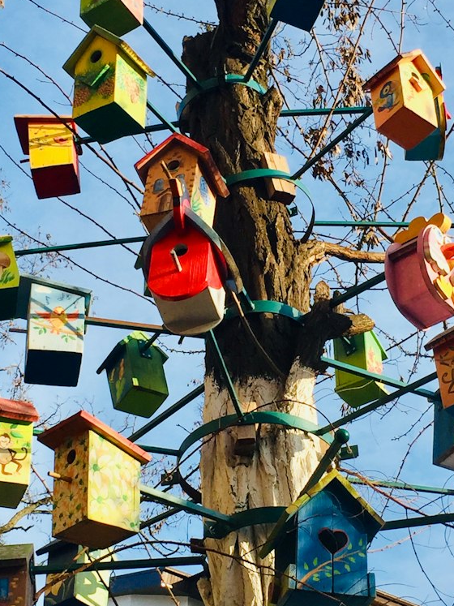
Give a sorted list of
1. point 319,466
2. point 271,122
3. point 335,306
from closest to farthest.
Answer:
point 319,466 → point 335,306 → point 271,122

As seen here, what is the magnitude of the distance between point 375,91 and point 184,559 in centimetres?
217

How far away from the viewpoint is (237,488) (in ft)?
15.3

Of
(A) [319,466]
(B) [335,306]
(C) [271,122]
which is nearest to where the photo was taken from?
(A) [319,466]

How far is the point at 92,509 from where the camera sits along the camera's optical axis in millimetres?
4120

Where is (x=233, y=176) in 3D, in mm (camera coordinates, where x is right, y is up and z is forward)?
(30, 548, 5379)

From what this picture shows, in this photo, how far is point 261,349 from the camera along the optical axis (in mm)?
4688

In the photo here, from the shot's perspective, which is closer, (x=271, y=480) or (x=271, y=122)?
(x=271, y=480)

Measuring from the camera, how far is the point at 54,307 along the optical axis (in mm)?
5139

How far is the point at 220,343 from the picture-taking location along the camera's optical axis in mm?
5131

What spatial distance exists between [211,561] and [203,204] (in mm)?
1371

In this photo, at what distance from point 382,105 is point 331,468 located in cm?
181

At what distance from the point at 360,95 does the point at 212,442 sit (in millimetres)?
3497

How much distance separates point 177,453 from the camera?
16.5 ft

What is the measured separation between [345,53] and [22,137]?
307 cm

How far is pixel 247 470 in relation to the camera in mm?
4693

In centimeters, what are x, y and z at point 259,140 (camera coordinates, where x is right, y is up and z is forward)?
(15, 73, 558)

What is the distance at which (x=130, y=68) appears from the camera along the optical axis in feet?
17.1

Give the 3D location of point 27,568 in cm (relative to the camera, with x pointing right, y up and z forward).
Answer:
(-72, -96, 449)

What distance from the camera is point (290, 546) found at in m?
4.16

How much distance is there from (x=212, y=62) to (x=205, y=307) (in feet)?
6.37

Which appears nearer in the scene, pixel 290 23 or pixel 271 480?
pixel 271 480

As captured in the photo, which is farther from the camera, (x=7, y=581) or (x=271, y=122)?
(x=271, y=122)
